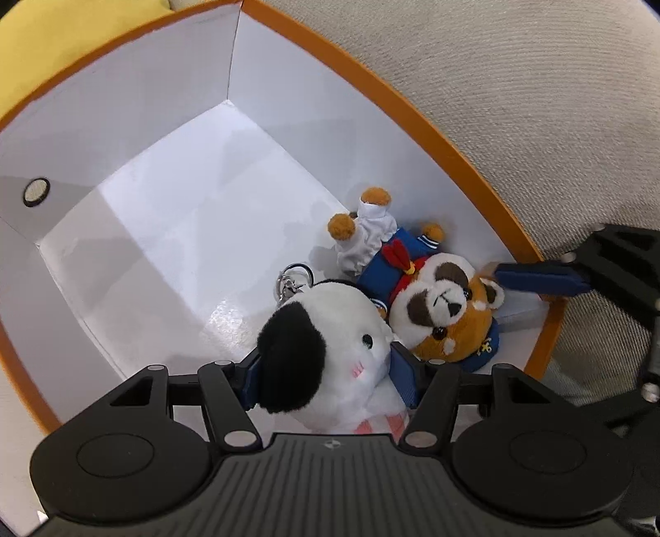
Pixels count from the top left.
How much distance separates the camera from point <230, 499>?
4.0 centimeters

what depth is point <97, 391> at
13.7 centimeters

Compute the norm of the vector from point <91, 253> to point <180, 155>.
9.1 centimeters

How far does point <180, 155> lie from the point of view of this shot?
18.3 centimeters

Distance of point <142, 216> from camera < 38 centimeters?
Yes

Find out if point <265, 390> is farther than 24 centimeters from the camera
No

